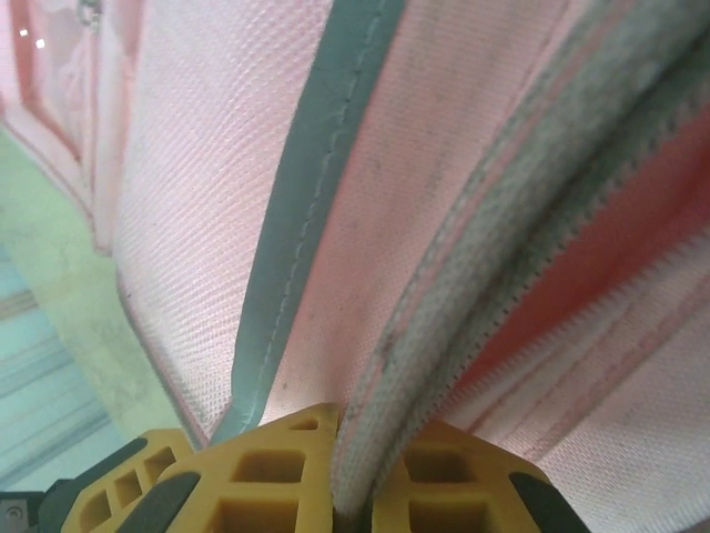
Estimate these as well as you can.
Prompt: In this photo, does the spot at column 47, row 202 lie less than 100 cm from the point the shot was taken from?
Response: Yes.

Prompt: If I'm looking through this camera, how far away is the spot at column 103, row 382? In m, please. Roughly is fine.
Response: 0.61 m.

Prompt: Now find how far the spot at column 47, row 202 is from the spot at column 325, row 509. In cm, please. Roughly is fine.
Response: 55 cm.

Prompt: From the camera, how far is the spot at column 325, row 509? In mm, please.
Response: 55 mm.

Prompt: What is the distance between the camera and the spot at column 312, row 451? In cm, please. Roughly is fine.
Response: 7 cm.

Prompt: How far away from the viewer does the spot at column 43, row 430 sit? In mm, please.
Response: 640 mm.

